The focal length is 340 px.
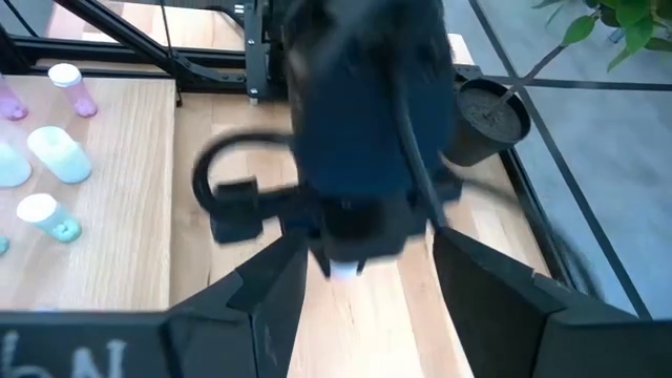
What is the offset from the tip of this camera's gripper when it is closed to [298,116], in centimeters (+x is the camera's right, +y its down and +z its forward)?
(-2.5, -4.5, 1.3)

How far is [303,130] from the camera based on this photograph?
124 millimetres

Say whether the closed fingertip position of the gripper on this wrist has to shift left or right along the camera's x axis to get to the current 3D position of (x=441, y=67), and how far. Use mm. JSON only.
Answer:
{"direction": "right", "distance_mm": 27}

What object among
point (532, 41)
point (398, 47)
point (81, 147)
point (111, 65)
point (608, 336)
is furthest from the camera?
point (532, 41)

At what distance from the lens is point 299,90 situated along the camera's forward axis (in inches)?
4.63

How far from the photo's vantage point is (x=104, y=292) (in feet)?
1.071

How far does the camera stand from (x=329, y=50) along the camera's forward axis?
0.111 m

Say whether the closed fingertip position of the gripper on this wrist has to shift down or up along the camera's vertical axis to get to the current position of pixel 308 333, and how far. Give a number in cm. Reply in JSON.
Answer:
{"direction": "down", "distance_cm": 15.2}

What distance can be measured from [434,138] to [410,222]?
2.41 inches

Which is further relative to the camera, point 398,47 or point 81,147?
point 81,147

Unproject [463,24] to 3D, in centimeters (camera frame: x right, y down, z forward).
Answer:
(91.7, -119.0, 243.5)

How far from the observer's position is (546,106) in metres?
2.182

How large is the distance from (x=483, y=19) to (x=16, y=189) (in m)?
2.911

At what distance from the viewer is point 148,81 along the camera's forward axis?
454 mm

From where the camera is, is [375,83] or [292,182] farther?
[292,182]

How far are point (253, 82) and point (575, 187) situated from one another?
2027mm

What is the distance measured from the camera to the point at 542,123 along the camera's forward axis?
2091mm

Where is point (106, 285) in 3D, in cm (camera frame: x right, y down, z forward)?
(-23.0, 9.7, 33.0)

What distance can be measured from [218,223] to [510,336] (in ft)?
0.594

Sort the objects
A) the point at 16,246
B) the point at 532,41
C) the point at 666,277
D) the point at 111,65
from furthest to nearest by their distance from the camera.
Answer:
the point at 532,41 > the point at 666,277 > the point at 111,65 > the point at 16,246

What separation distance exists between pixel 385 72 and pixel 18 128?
472 millimetres

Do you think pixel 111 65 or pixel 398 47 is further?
pixel 111 65

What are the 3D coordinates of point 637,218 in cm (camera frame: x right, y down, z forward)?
(169.3, 17.8, 187.2)

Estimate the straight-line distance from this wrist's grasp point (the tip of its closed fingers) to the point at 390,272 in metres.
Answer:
0.358

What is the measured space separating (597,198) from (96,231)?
2.308 metres

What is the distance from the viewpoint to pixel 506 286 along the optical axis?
67 millimetres

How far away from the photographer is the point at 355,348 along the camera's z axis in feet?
1.295
